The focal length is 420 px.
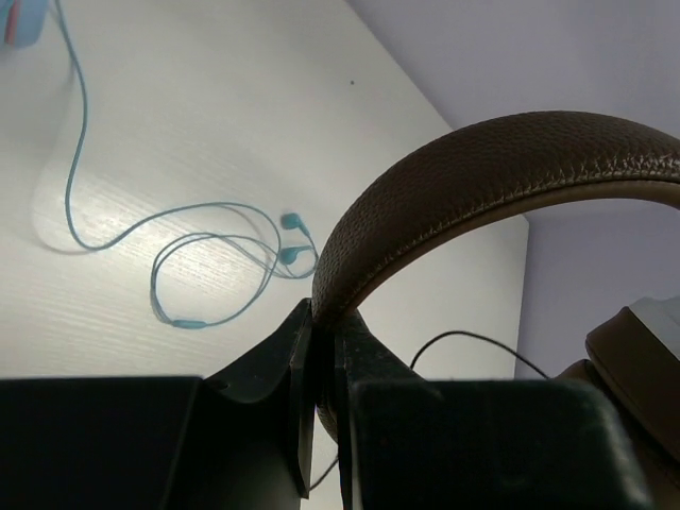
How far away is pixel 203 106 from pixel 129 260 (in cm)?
14.8

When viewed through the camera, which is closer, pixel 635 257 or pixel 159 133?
pixel 159 133

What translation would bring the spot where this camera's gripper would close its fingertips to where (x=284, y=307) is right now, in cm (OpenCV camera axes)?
(-5.3, 3.0, 26.6)

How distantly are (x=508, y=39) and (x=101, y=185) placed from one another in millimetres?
496

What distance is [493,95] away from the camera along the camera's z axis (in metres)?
0.613

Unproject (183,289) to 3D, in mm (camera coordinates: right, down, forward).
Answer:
(-131, 23, 340)

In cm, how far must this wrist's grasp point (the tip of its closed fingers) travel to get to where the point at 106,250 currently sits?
22.4

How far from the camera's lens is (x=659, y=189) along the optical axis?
8.8 cm

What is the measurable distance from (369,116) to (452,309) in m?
0.324

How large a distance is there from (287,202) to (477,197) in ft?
1.141

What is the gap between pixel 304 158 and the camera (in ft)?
1.456

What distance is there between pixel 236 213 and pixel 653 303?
31.5 cm

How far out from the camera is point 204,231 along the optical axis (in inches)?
14.00

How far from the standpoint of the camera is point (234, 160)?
14.96 inches

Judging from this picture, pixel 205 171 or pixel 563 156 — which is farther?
pixel 205 171

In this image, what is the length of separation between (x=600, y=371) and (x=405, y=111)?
491 mm

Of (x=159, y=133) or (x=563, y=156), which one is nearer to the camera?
(x=563, y=156)

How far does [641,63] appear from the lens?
1.675 ft

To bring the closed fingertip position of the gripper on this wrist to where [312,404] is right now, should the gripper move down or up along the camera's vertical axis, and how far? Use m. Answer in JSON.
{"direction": "down", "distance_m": 0.023}

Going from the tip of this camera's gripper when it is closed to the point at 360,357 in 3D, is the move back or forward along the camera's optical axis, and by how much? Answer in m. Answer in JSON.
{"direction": "back", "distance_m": 0.058}

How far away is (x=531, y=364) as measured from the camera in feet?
2.679

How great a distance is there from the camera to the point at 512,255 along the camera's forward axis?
2.806 feet

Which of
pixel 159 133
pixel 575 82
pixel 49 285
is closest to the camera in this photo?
pixel 49 285

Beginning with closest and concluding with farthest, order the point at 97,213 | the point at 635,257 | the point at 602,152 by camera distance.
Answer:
the point at 602,152
the point at 97,213
the point at 635,257

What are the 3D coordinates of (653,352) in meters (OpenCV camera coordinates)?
(0.118, 0.035, 0.156)

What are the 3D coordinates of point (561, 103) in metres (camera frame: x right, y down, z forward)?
(0.317, -0.229, 0.598)

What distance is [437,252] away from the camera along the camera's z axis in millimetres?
637
